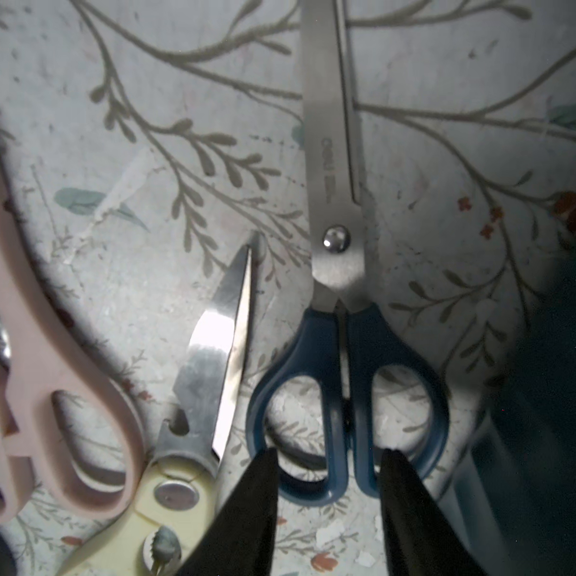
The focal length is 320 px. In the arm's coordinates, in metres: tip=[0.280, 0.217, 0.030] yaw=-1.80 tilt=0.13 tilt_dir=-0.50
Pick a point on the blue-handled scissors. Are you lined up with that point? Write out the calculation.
Blue-handled scissors: at (374, 346)
Where the gripper would land: (333, 433)
Error right in the image: about 0.013 m
Error up in the image: about 0.029 m
Image right, in the arm's axes = (cos(yaw), sin(yaw)) = (cos(-1.80), sin(-1.80)) = (-0.227, -0.974)
Image up, in the arm's axes = (-sin(yaw), cos(yaw)) = (0.974, -0.227)
Move = error right * image right + error up * image up = 0.013 * (-0.227, -0.974) + 0.029 * (0.974, -0.227) = (0.025, -0.019) m
New position = tip + move = (0.280, 0.217) + (0.025, -0.019) = (0.305, 0.198) m
Length of the move = sqrt(0.025^2 + (-0.019)^2) = 0.031 m
Lined up (within 0.02 m)? 0.031 >= 0.02, so no
